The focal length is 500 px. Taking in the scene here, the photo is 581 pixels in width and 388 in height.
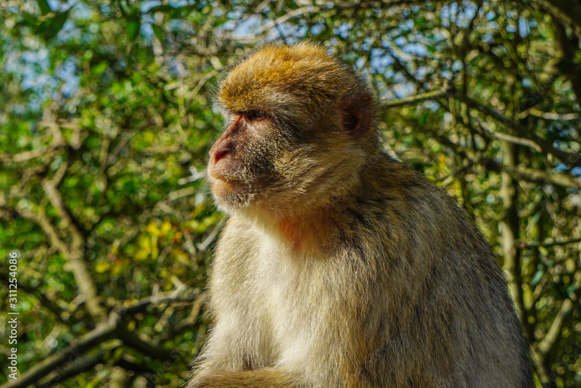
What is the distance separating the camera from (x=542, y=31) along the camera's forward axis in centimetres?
481

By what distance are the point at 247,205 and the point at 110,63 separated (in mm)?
3944

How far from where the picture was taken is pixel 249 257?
9.32 feet

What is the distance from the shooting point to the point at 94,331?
3.70m

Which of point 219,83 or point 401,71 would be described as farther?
point 401,71

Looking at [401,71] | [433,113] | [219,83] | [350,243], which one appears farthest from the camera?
[433,113]

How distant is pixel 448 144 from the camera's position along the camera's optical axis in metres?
3.60

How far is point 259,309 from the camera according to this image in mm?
2744

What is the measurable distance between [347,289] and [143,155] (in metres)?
3.49

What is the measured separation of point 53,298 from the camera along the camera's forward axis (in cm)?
478

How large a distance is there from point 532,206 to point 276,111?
9.84ft

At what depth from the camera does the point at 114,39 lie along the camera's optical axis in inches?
242

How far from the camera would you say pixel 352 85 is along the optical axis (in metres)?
2.47

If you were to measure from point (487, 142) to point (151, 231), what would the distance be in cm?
283

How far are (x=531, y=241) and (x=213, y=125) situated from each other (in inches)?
116

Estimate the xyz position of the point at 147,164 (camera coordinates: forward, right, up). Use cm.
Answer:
(502, -144, 30)

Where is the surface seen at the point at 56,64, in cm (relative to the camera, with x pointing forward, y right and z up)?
(525, -248, 137)

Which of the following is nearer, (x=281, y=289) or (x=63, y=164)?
(x=281, y=289)

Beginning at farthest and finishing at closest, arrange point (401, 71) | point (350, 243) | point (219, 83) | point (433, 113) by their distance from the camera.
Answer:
point (433, 113), point (401, 71), point (219, 83), point (350, 243)

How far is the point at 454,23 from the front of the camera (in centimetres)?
377

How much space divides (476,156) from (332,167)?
5.93 ft

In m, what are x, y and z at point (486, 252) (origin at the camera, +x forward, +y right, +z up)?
(2.72, 1.08, -0.32)

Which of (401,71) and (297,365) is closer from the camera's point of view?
(297,365)
